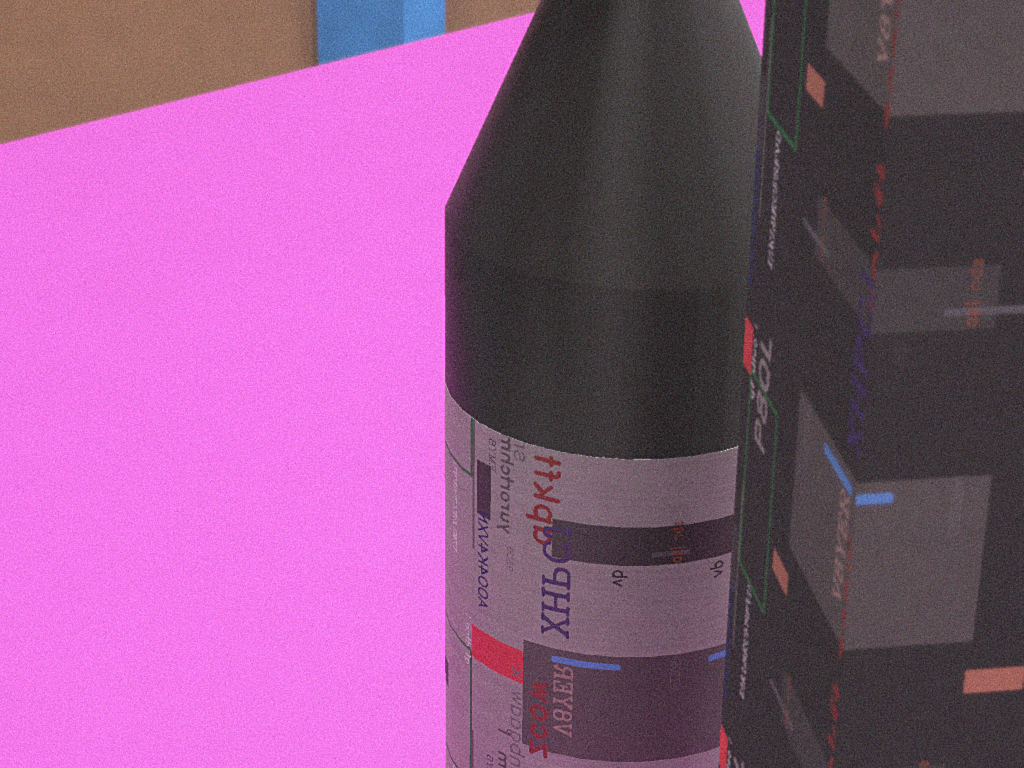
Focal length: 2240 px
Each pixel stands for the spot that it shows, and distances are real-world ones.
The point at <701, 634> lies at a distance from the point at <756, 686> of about 12.8 cm.
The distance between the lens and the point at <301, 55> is 297.6 cm.
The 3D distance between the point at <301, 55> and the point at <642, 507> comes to 260.0 cm.
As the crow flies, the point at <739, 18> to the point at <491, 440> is 9.5 cm.
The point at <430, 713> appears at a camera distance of 61.8 cm.
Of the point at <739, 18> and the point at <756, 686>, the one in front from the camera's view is the point at <756, 686>.
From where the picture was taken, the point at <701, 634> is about 45.1 cm away.
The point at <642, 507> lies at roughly 43.5 cm from the camera.
